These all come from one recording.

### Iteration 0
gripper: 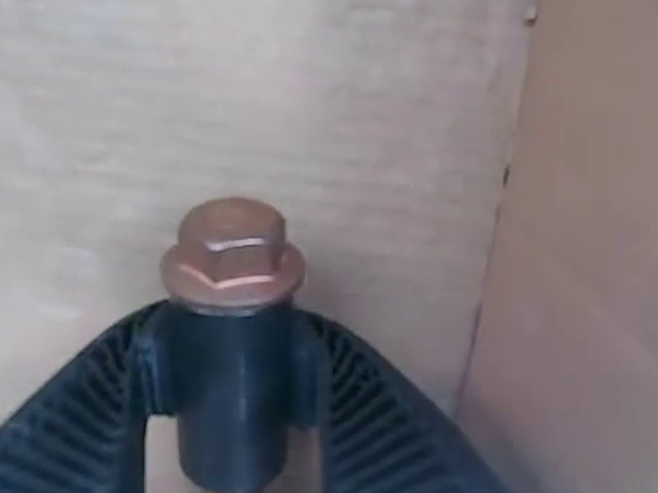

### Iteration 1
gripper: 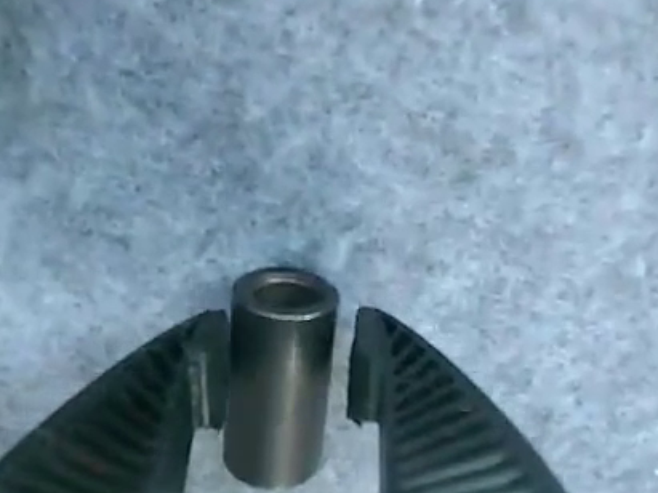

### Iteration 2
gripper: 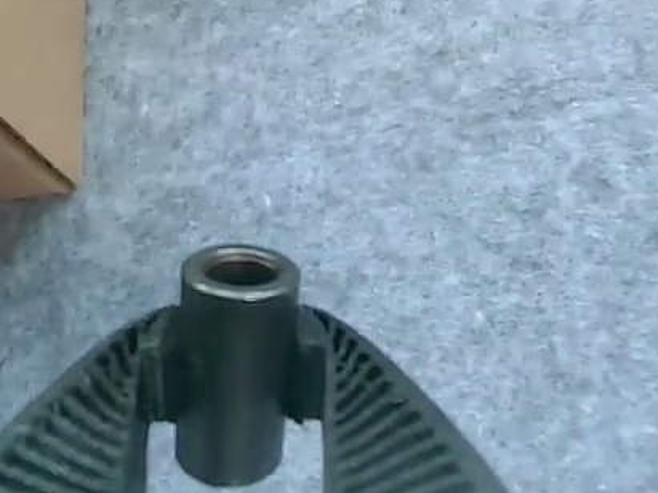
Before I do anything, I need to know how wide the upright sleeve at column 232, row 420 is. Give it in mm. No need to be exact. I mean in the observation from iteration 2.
21 mm
